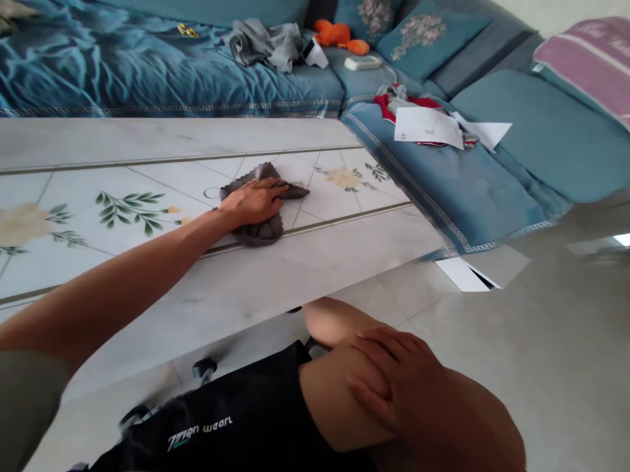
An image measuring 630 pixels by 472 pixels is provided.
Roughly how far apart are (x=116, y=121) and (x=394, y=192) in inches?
26.45

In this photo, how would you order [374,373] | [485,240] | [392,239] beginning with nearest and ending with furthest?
[374,373] → [392,239] → [485,240]

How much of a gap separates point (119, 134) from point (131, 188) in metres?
0.177

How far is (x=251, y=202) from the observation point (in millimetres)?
341

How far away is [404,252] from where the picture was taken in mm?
475

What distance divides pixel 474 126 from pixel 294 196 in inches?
38.94

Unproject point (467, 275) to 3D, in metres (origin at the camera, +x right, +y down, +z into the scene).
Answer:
(0.908, 0.312, 1.293)

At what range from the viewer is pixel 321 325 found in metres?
0.408

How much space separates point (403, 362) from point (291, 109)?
1068 millimetres

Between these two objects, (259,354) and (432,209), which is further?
(432,209)

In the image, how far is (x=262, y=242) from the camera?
0.350 meters

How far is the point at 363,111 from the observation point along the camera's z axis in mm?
900

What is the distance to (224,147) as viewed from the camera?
0.453 metres

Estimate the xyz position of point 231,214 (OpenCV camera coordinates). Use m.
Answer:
(-0.135, -0.046, 0.321)

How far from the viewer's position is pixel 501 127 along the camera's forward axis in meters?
0.926

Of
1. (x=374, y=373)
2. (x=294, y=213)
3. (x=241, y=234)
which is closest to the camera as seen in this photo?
(x=374, y=373)

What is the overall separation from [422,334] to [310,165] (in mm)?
964

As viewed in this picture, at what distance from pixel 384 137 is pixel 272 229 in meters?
0.790

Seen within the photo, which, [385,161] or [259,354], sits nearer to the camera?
[259,354]

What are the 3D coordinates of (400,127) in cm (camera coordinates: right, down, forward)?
(33.5, -57.5, 83.2)

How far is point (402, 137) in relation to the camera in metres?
0.823

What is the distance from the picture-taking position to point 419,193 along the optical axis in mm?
824

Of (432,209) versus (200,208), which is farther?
(432,209)
